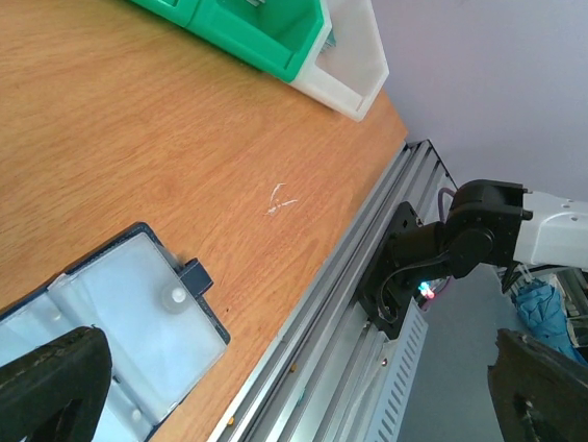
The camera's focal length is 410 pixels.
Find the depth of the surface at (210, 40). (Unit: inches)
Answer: 13.6
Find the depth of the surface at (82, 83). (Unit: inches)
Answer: 10.7
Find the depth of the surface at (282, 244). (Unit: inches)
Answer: 14.4
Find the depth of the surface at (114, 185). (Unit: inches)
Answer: 10.5
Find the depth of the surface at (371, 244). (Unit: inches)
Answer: 18.5
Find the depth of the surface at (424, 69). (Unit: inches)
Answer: 25.6
